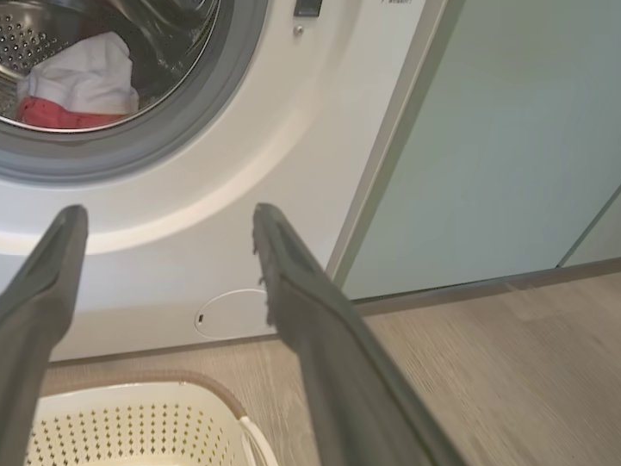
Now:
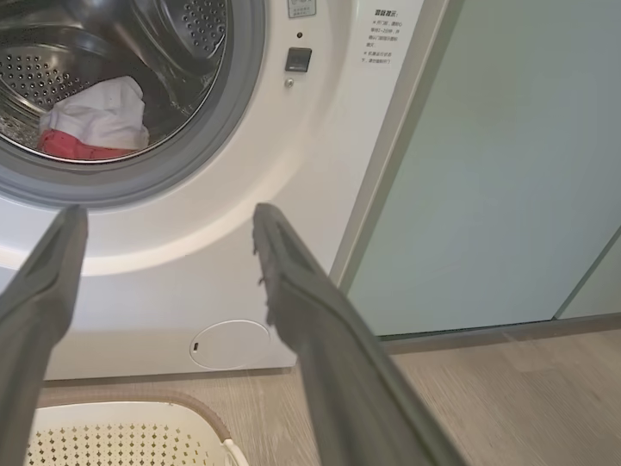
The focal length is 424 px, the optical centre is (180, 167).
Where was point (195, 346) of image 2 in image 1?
[200, 318]
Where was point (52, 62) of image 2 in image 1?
[26, 21]
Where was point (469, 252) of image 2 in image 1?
[480, 206]
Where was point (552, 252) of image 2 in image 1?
[561, 201]
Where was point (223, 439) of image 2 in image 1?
[238, 417]
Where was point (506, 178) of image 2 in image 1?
[522, 127]
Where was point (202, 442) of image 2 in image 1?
[216, 418]
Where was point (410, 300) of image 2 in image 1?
[418, 257]
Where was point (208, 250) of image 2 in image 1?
[212, 220]
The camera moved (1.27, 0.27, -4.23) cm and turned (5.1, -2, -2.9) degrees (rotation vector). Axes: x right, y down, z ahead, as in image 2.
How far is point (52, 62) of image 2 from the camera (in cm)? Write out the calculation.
Same point in image 1: (26, 21)
Lens distortion: small
Without the rotation = (26, 21) rotated by (-5.1, 2, 2.9) degrees = (53, 57)
Disparity in y = 57 - 62 = -5 px, too small to triangulate
Depth by eye ~ 70.1 cm
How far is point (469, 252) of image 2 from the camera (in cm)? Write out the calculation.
Same point in image 1: (480, 206)
Lens distortion: too large to triangulate
Depth by eye ~ 55.0 cm
